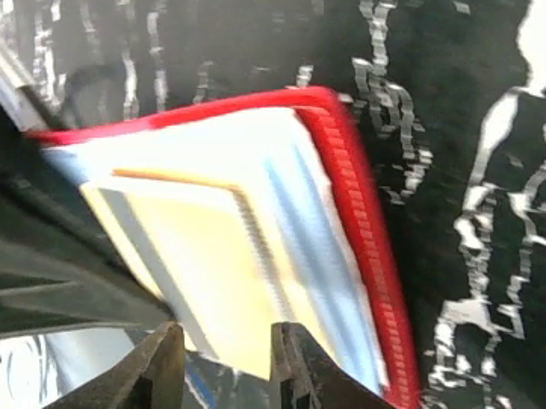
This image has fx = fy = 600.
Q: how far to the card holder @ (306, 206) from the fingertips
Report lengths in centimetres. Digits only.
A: 3.7
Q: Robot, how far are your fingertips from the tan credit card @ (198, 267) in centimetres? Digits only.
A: 3.7
